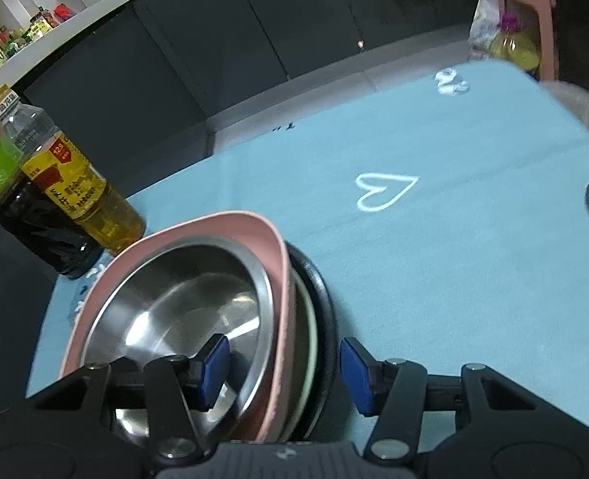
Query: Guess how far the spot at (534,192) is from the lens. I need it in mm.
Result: It's 211 millimetres away.
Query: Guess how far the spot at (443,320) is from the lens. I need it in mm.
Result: It's 189 millimetres away.
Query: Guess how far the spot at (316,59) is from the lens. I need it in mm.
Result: It's 1330 millimetres away.
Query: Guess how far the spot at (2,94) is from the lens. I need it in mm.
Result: It's 219 millimetres away.
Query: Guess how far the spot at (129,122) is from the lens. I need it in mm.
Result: It's 915 millimetres away.
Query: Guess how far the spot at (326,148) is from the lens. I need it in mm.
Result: It's 323 millimetres away.
